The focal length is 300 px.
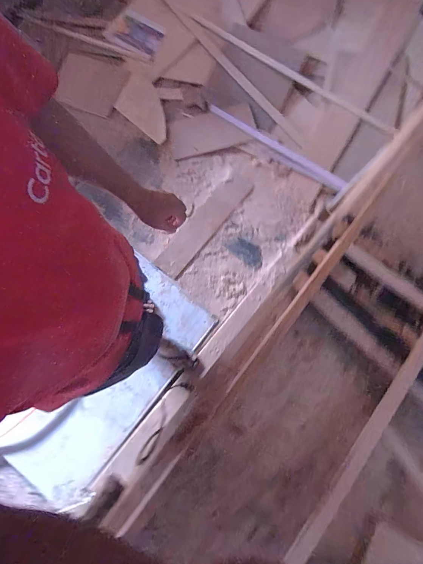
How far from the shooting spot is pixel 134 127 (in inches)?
58.62

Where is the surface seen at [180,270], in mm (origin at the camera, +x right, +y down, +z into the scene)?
(-145, -61, 1404)

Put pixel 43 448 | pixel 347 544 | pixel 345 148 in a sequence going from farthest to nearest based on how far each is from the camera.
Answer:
1. pixel 345 148
2. pixel 43 448
3. pixel 347 544

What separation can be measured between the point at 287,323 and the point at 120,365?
0.399m

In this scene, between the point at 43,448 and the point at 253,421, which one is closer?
the point at 253,421

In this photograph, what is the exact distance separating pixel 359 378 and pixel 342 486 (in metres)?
0.189

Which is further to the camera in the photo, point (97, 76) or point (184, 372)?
point (97, 76)

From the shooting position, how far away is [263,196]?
1463mm

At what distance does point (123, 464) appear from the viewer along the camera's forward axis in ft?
3.702

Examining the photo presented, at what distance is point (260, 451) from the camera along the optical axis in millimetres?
575

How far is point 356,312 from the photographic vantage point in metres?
0.612

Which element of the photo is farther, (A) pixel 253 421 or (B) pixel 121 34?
(B) pixel 121 34

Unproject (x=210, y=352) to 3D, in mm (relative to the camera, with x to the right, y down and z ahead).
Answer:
(-7, 302, 1330)

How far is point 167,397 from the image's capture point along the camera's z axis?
125.0 centimetres

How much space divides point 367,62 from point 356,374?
1453mm

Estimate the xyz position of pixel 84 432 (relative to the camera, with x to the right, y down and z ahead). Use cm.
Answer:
(-50.2, 59.0, 121.4)

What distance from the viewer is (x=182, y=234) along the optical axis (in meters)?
1.446

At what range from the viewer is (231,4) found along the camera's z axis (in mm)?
1488

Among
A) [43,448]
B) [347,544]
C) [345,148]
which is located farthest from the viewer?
[345,148]

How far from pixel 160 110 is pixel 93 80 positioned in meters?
0.410

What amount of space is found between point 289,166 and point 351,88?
1.493 ft

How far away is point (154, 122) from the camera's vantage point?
151.5cm

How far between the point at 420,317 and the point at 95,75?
1.848 metres
